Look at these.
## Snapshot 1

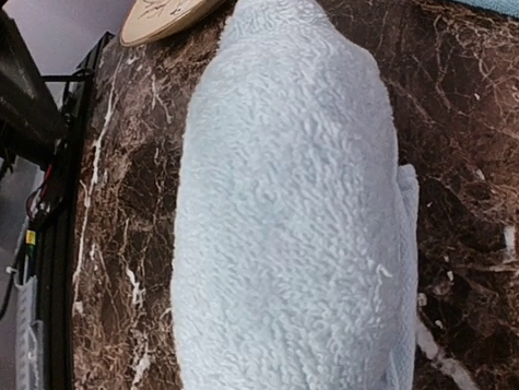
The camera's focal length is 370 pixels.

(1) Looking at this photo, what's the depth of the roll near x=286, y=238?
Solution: around 66 millimetres
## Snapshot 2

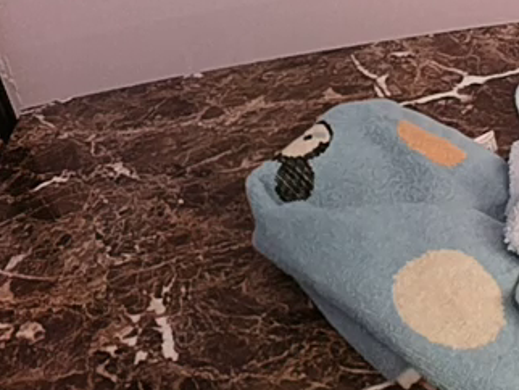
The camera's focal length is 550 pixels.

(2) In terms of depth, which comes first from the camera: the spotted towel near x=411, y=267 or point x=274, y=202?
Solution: the spotted towel near x=411, y=267
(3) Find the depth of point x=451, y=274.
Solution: around 205 millimetres
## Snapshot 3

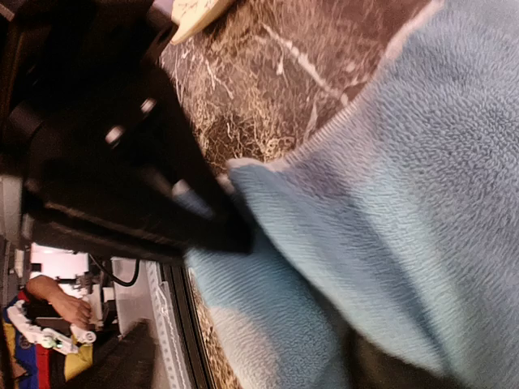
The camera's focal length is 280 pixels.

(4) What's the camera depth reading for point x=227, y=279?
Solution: around 86 millimetres
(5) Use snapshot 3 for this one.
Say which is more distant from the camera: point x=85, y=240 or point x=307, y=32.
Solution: point x=307, y=32
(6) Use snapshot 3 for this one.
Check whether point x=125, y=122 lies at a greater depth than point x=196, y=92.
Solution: no
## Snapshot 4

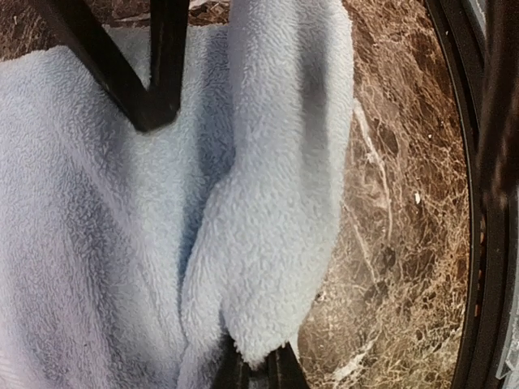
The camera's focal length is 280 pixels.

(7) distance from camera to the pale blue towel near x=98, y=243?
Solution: around 89 millimetres
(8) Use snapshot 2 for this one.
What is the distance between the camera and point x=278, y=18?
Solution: around 453 millimetres
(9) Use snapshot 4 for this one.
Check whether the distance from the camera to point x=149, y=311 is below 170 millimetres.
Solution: yes
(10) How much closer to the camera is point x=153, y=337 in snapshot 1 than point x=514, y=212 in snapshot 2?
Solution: 34 millimetres
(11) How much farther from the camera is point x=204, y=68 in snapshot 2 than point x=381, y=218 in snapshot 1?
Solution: 406 millimetres
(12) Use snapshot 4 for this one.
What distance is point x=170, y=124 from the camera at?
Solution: around 96 millimetres
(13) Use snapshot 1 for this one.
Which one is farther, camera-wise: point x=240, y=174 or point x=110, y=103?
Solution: point x=110, y=103
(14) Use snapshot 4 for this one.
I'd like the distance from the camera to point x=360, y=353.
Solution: around 115 millimetres
